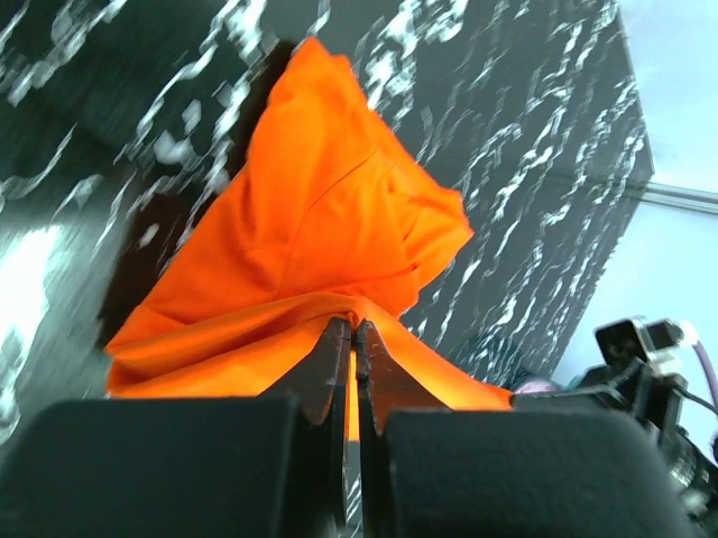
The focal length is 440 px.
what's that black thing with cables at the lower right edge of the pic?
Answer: It looks like part of another robot arm or gripper.
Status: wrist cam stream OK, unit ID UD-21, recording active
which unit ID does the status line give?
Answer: UD-21
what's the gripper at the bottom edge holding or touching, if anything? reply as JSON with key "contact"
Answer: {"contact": "orange cloth"}
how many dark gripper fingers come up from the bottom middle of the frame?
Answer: two fingers
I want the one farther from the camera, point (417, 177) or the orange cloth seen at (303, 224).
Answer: Point (417, 177)
